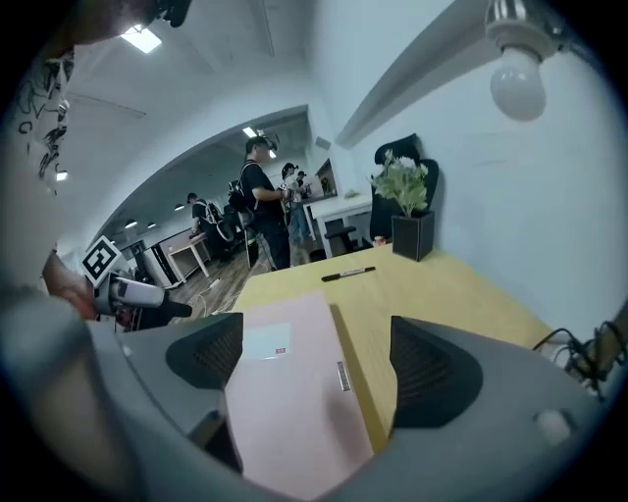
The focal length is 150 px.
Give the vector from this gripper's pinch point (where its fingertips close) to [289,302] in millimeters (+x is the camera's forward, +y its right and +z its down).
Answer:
(158, -40, 51)

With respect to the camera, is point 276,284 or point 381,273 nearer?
point 381,273

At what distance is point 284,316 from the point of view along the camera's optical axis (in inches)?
9.21

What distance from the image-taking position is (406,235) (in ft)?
1.111

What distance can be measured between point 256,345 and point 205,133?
2.600 m

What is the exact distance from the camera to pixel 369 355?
17.7cm

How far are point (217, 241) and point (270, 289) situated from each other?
2.952 metres

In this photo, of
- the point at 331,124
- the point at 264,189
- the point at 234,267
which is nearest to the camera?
the point at 264,189

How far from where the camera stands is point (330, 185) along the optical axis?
3.722 m

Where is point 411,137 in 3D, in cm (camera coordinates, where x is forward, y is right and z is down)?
(59.2, 50.4, -57.1)

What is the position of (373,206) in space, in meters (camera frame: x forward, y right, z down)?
(1.012, 0.419, -0.292)

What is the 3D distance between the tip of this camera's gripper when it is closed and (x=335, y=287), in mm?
243

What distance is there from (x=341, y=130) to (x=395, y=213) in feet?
3.527

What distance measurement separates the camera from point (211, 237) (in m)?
2.598

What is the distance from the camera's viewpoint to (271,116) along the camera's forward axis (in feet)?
5.187

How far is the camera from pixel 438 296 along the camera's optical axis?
227 mm

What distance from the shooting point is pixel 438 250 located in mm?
354

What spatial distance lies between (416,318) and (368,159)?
145.5cm

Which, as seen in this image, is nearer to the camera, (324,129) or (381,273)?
(381,273)

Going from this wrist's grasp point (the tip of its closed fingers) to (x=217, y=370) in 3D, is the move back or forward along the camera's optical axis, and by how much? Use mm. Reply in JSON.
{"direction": "back", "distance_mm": 56}

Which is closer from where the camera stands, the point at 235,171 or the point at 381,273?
the point at 381,273

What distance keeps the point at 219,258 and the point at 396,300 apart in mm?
3510

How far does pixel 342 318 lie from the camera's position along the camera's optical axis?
253 mm

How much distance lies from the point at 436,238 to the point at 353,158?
4.468ft

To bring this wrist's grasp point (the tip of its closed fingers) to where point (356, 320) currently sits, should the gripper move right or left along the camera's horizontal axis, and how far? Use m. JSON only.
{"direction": "right", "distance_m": 0.080}

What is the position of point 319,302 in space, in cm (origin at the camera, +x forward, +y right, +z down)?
(24.9, 0.7, 9.7)

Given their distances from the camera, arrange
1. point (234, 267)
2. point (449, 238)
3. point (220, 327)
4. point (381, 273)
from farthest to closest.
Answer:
point (234, 267), point (449, 238), point (381, 273), point (220, 327)
